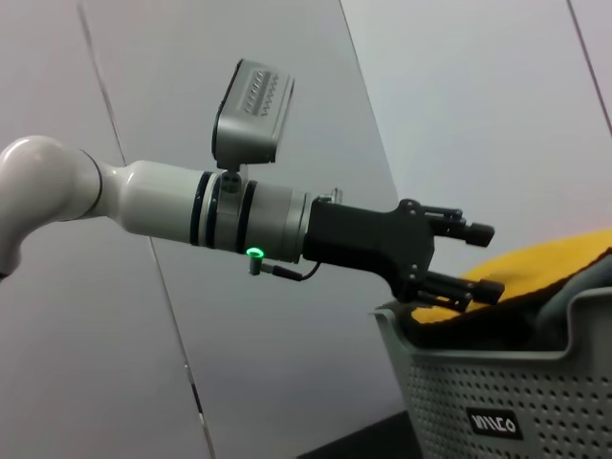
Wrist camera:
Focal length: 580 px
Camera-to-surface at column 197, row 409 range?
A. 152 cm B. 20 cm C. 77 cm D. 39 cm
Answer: C
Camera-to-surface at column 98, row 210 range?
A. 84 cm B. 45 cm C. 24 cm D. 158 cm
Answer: B
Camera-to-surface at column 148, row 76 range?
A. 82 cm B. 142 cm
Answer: A
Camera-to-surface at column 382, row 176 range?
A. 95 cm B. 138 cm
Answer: A
